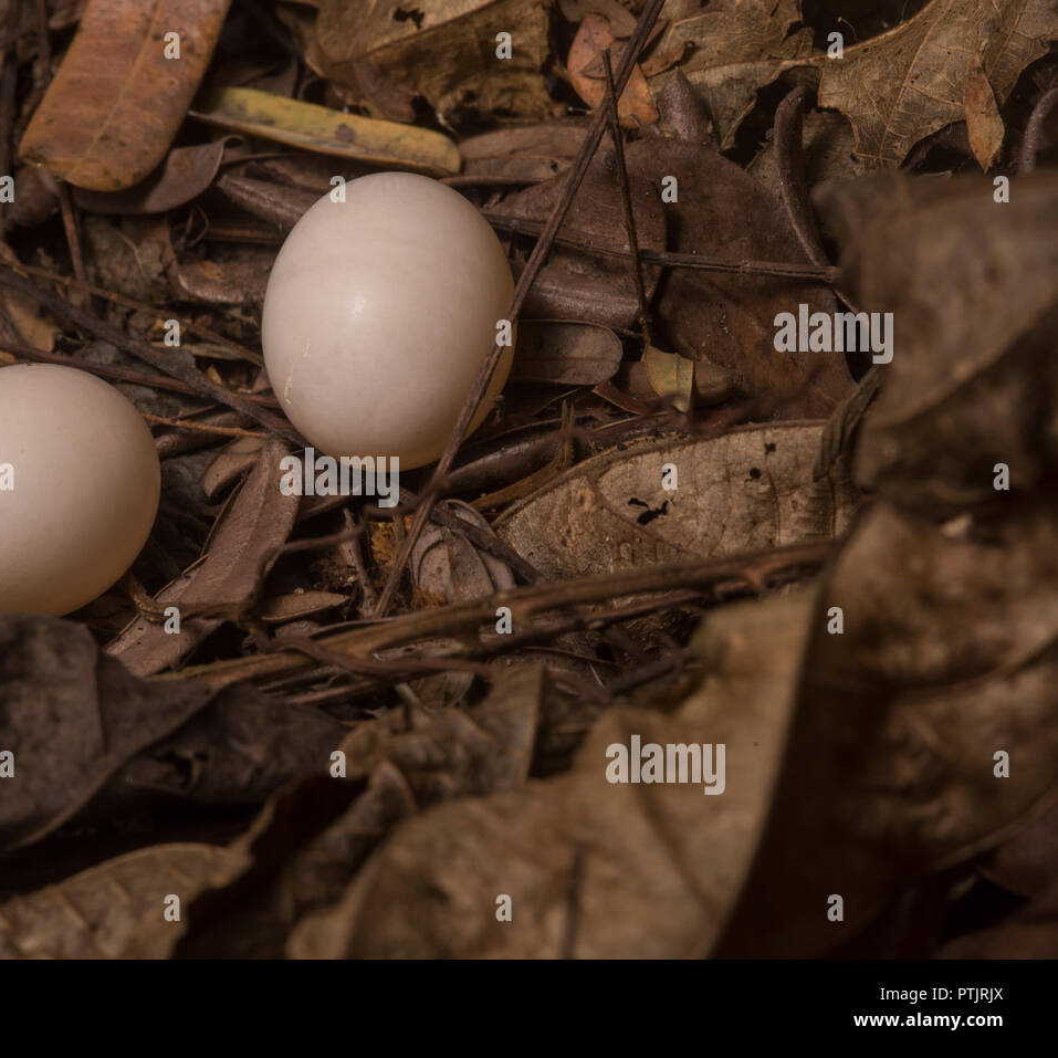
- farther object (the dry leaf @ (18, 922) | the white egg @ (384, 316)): the white egg
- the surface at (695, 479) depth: 0.143 m
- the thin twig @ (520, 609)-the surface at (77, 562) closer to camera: the thin twig @ (520, 609)
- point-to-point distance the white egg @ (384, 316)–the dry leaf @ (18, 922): 0.067 m
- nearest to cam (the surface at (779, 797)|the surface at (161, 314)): the surface at (779, 797)
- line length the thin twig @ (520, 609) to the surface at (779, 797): 0.032 m
